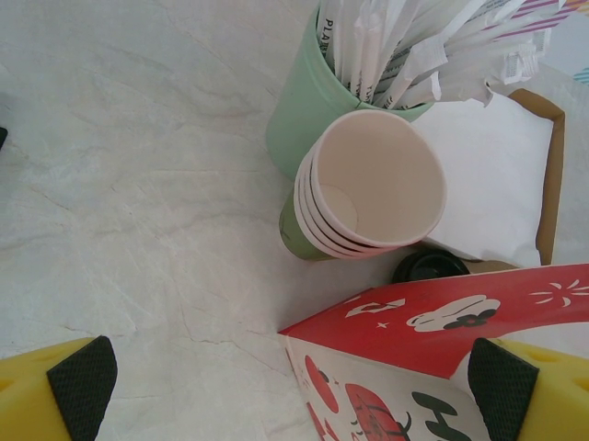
From the viewpoint of this photo, the mint holder at (299, 110) is 11 in away.
Of the two, the cardboard tray at (549, 184) and the point at (565, 361), the one nearest the camera is the point at (565, 361).
From where the picture was taken, the point at (49, 257) is about 12 in away.
The range from the camera to the point at (119, 241) is 13 in.
